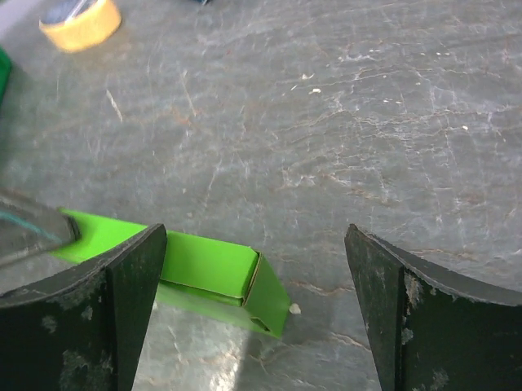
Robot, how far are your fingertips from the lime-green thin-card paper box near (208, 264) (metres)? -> 0.026 metres
